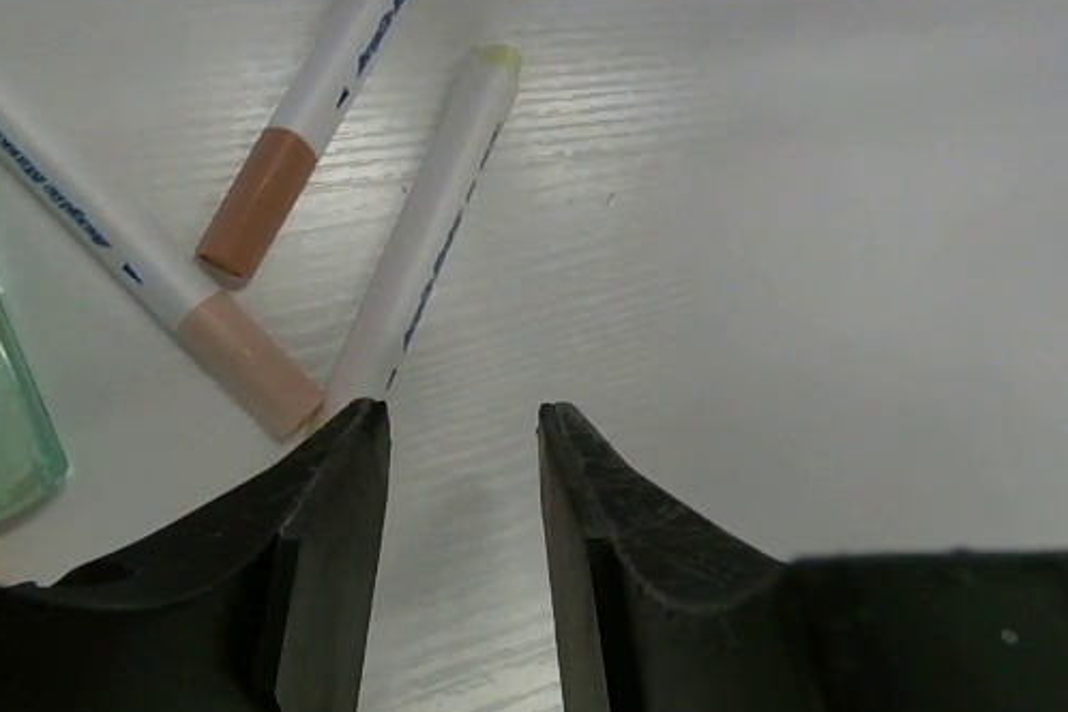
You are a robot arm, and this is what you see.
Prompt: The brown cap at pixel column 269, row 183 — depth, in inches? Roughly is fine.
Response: 7

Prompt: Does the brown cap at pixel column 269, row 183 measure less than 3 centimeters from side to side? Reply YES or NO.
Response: YES

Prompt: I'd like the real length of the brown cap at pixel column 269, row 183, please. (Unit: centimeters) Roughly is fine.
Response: 3

